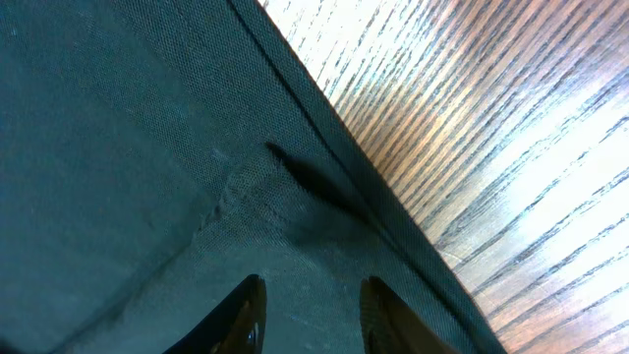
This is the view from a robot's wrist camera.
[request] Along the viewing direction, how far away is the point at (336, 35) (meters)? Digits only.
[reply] 0.093
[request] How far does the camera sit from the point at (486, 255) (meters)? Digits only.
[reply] 0.111
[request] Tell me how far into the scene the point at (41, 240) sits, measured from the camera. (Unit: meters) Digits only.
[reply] 0.197
